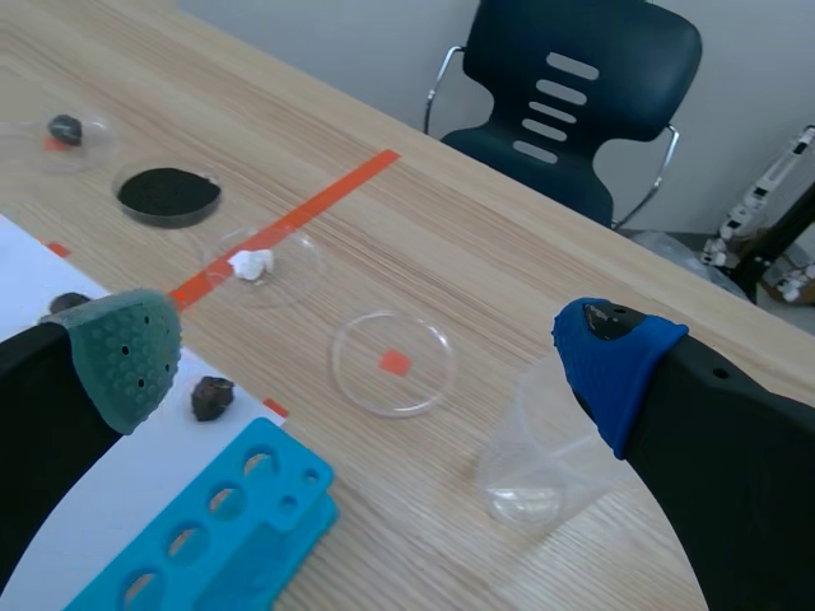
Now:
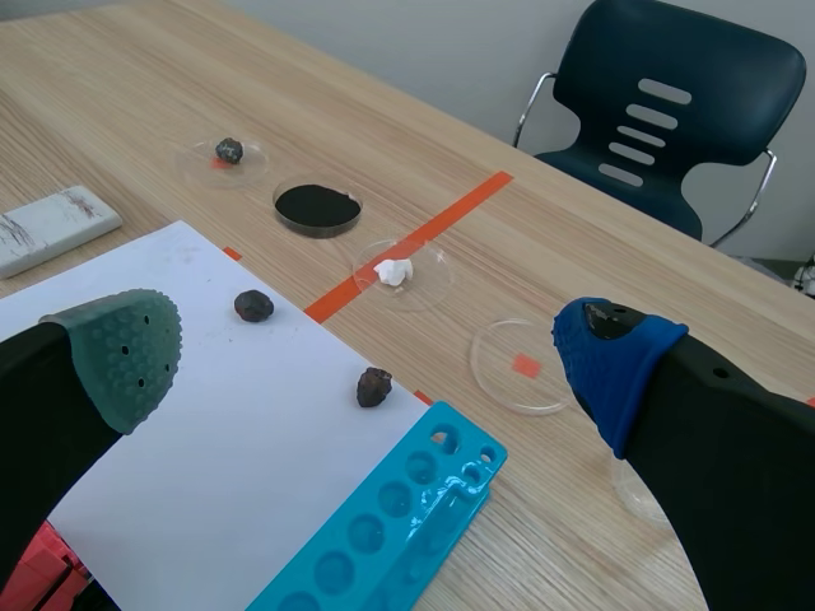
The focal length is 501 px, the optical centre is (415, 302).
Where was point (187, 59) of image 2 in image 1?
[26, 21]
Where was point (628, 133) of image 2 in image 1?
[539, 109]
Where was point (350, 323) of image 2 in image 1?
[195, 325]
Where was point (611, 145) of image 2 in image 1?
[525, 122]
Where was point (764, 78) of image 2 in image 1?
[664, 54]
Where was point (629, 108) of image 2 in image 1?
[539, 84]
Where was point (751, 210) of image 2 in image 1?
[656, 185]
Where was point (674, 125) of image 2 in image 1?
[583, 101]
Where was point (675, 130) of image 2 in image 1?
[584, 106]
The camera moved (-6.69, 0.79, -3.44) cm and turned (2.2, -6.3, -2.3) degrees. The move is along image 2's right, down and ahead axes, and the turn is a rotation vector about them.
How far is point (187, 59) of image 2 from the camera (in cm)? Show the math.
Same point in image 1: (26, 21)
Lens distortion: small
Corrected for the turn = (26, 21) rotated by (-2.2, 6.3, 2.3) degrees = (124, 52)
Disparity in x = 124 - 187 = -63 px
Pixels from centre = 124 - 415 = -291 px
Depth = (focal length * move right - pixels from centre * move ahead) / disparity = (501 * (-6.69) - (-291) * (-3.44)) / (-63) = (-3351.69 - 1001.04) / (-63) = -4352.73 / (-63) = 69.1 cm
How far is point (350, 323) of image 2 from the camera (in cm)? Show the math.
Same point in image 1: (195, 325)
Lens distortion: small
Corrected for the turn = (195, 325) rotated by (-2.2, 6.3, 2.3) degrees = (256, 336)
Disparity in x = 256 - 350 = -94 px
Pixels from centre = 256 - 415 = -159 px
Depth = (focal length * move right - pixels from centre * move ahead) / disparity = (501 * (-6.69) - (-159) * (-3.44)) / (-94) = (-3351.69 - 546.96) / (-94) = -3898.65 / (-94) = 41.5 cm
